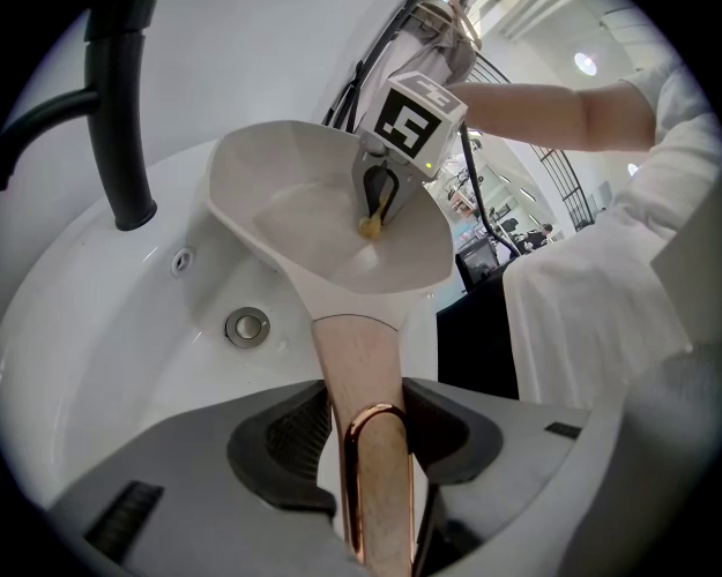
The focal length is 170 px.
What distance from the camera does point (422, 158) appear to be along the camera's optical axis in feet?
0.461

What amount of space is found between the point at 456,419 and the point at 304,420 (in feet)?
0.191

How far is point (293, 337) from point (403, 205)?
0.808 ft

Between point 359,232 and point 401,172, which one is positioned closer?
point 401,172

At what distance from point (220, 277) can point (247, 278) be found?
0.133 ft

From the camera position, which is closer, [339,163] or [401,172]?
[401,172]

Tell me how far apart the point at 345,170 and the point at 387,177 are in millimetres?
91

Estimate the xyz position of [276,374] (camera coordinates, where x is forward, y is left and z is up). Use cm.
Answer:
(20.2, 11.2, -11.3)

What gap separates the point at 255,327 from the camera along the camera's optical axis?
0.715 ft

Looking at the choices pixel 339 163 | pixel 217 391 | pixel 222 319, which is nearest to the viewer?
pixel 217 391

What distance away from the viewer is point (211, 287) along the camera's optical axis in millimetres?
197

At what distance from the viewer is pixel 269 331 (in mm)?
224

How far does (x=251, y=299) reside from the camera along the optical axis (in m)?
0.229

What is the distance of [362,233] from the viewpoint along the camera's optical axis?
10.66 inches

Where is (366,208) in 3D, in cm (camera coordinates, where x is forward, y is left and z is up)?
(26.0, -0.9, 12.7)

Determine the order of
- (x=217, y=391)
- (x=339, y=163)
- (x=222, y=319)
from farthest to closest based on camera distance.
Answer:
(x=339, y=163)
(x=222, y=319)
(x=217, y=391)

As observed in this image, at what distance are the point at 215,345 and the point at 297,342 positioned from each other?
112 millimetres

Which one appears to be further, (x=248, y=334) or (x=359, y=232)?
(x=359, y=232)

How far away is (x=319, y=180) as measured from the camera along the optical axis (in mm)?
268

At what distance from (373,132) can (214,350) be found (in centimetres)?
31.4

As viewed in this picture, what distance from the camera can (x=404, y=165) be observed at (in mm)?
178

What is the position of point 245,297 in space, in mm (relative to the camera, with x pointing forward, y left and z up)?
(226, 168, -12)

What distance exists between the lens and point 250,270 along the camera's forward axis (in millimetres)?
241
